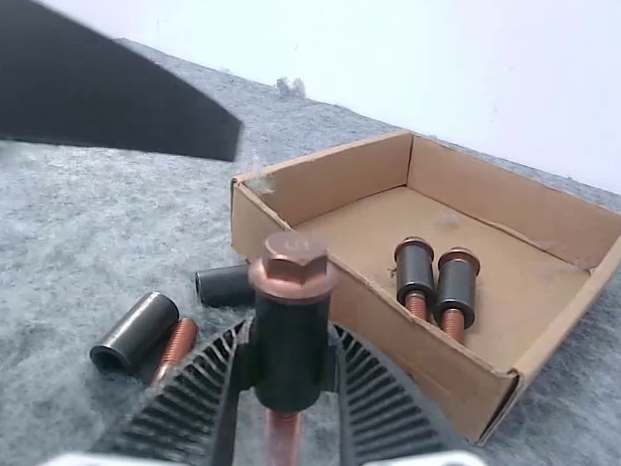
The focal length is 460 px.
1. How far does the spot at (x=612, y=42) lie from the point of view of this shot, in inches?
From where the picture was taken, the spot at (x=612, y=42) is about 13.3in away.
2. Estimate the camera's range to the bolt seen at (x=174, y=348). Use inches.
The bolt seen at (x=174, y=348) sits 7.1in from the camera.
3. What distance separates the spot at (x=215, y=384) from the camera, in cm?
The spot at (x=215, y=384) appears at a camera distance of 9.2cm.
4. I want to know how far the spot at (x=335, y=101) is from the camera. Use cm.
From the viewpoint of this photo, the spot at (x=335, y=101) is 48.7cm away.
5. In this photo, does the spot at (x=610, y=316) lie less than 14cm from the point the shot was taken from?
No
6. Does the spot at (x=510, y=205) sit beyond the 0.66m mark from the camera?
No
